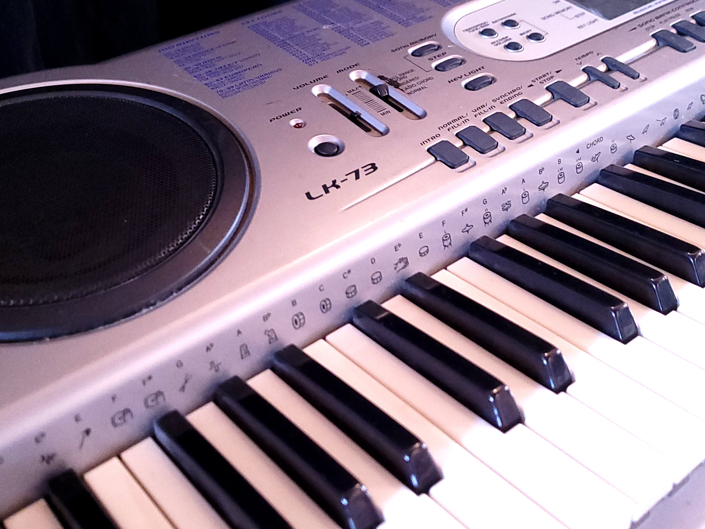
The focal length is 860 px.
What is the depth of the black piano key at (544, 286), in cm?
37.2
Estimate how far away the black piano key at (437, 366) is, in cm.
33.7
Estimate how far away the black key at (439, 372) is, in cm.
33.7
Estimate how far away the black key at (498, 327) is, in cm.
35.2
